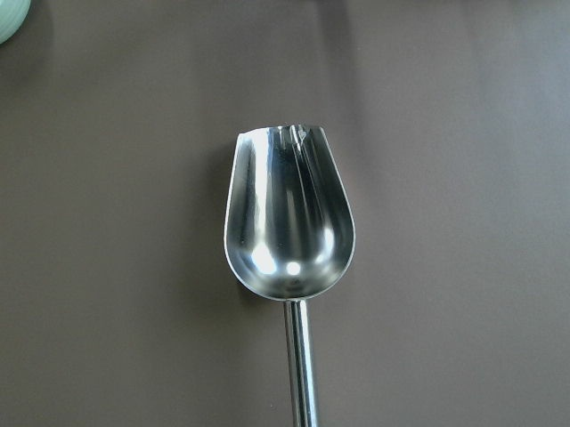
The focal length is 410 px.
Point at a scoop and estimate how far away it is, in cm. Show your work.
Pixel: (289, 224)
Edges: (236, 275), (341, 275)
Apparent size = 341 - 236 = 105 px
Actual size ≈ 7.7 cm
Depth = focal length * actual size / apparent size = 410 * 7.7 / 105 = 30.1 cm
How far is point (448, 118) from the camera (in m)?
0.34
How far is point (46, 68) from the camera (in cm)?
36.5
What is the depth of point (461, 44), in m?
0.35
